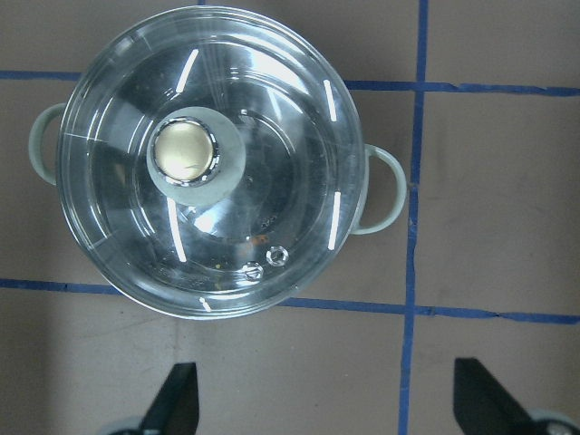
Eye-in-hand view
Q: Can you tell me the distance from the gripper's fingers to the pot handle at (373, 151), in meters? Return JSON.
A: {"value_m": 0.217}
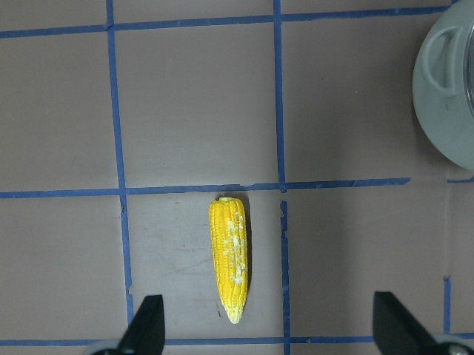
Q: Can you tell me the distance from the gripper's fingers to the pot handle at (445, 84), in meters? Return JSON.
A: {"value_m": 0.346}
